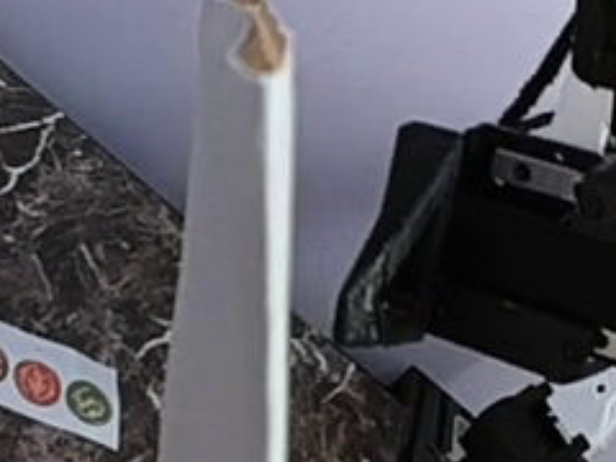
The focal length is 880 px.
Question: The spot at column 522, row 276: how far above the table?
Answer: Approximately 283 mm

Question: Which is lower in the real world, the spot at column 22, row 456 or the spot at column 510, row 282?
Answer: The spot at column 22, row 456

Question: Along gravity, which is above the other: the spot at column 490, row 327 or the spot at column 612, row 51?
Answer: The spot at column 612, row 51

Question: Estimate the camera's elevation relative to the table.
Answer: Approximately 355 mm

